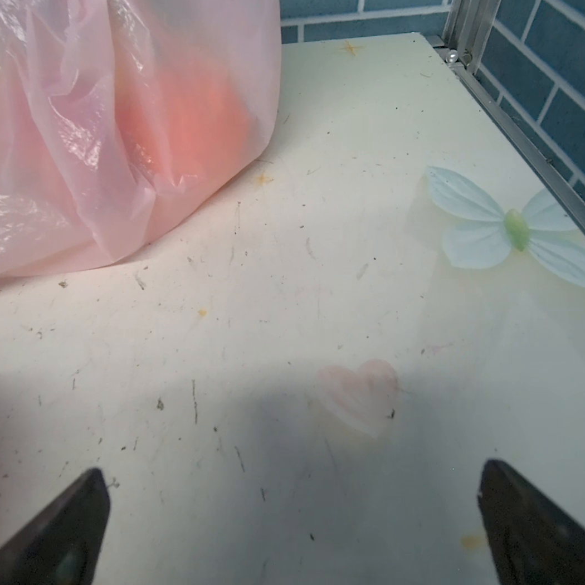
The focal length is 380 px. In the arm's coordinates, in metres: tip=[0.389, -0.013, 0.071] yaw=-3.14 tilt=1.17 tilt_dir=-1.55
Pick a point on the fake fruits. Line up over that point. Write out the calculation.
Fake fruits: at (191, 115)
Spot straight below the gripper: (289, 521)
Gap right in the picture ≈ -0.048 m
Gap up in the picture ≈ 0.159 m
Picture right, in the arm's axes = (cos(yaw), sin(yaw)) = (cos(-3.14), sin(-3.14)) = (-1.000, -0.002)
Picture up, in the arm's axes = (-sin(yaw), cos(yaw)) = (0.002, -1.000)
Move = gap right × picture right + gap up × picture up = -0.048 × (-1.000, -0.002) + 0.159 × (0.002, -1.000) = (0.048, -0.159) m
Goal = tip + move = (0.389, -0.013) + (0.048, -0.159) = (0.437, -0.172) m
Length of the move = √(0.048² + (-0.159)²) = 0.166 m
Lined up before the move (within 0.02 m)? 0.166 ≥ 0.02, so no
